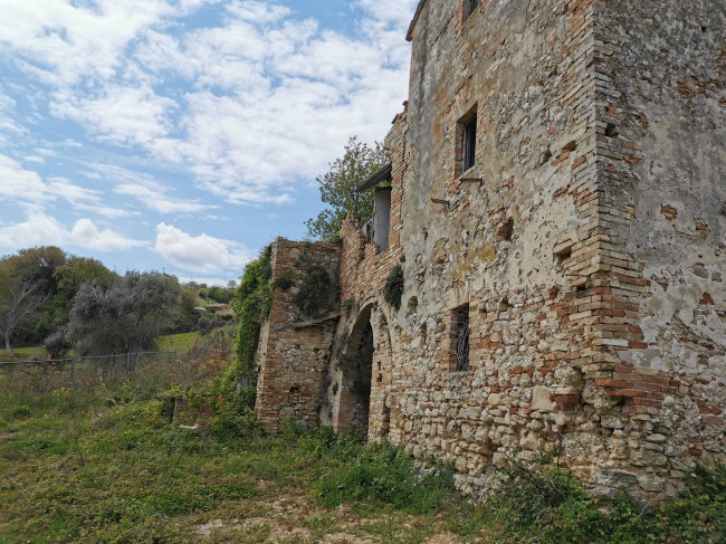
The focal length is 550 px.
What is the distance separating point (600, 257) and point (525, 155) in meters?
2.12

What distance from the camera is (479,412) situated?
7371 millimetres

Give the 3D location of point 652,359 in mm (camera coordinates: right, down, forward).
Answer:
(2933, 882, 5520)

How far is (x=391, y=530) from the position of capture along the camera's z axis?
629 cm

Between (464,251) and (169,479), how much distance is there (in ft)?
19.4

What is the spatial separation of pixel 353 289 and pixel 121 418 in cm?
673

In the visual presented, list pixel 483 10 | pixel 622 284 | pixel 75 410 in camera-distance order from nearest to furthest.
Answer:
pixel 622 284, pixel 483 10, pixel 75 410

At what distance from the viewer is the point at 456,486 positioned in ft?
24.5

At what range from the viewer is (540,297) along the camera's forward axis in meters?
6.47

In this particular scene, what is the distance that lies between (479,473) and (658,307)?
3069 mm

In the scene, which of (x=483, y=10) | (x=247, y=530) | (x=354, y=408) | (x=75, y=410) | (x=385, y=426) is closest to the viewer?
(x=247, y=530)

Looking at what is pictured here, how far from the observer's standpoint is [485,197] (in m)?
8.04

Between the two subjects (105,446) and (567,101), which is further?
(105,446)

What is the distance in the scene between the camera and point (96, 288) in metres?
26.7

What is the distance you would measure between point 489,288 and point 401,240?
3.57 metres

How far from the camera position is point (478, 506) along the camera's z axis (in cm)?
656

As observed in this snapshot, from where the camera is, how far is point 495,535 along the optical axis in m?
5.60

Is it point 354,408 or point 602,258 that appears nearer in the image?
point 602,258

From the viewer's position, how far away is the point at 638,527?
492 cm

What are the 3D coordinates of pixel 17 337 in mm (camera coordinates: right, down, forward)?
(-22006, 4195, 34719)

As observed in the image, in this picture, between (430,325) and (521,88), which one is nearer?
(521,88)

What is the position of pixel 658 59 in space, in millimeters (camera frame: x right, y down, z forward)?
(3457, -2484, 6383)

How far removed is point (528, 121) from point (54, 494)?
8461mm
